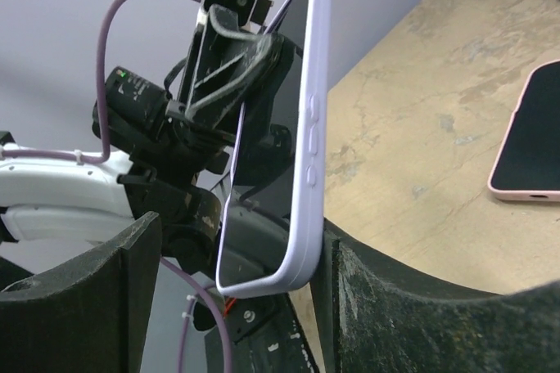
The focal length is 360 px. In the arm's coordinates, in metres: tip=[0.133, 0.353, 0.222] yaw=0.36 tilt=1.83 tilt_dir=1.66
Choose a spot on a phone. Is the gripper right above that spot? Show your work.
Phone: pixel (534, 170)
Spot straight below the gripper: (245, 229)
Gap right in the image ≈ 0.136 m
Gap up in the image ≈ 0.121 m
Image right, in the arm's axes = (cos(yaw), sin(yaw)) = (cos(0.36), sin(0.36)) = (0.936, 0.352)
Image up, in the arm's axes = (-sin(yaw), cos(yaw)) = (-0.352, 0.936)
Move = gap right · image right + gap up · image up = 0.136 · (0.936, 0.352) + 0.121 · (-0.352, 0.936) = (0.085, 0.161) m
Target = tip + move = (0.133, 0.353) + (0.085, 0.161) = (0.218, 0.514) m
Distance to move = √(0.085² + 0.161²) = 0.182 m
Lined up (within 0.02 m)? 0.182 ≥ 0.02, so no
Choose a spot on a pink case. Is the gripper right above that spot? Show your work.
Pink case: pixel (557, 195)
Spot straight below the gripper: (245, 229)
Gap right in the image ≈ 0.132 m
Gap up in the image ≈ 0.091 m
Image right, in the arm's axes = (cos(yaw), sin(yaw)) = (cos(0.36), sin(0.36)) = (0.936, 0.352)
Image up, in the arm's axes = (-sin(yaw), cos(yaw)) = (-0.352, 0.936)
Move = gap right · image right + gap up · image up = 0.132 · (0.936, 0.352) + 0.091 · (-0.352, 0.936) = (0.092, 0.132) m
Target = tip + move = (0.133, 0.353) + (0.092, 0.132) = (0.225, 0.485) m
Distance to move = √(0.092² + 0.132²) = 0.161 m
Lined up (within 0.02 m)? 0.161 ≥ 0.02, so no
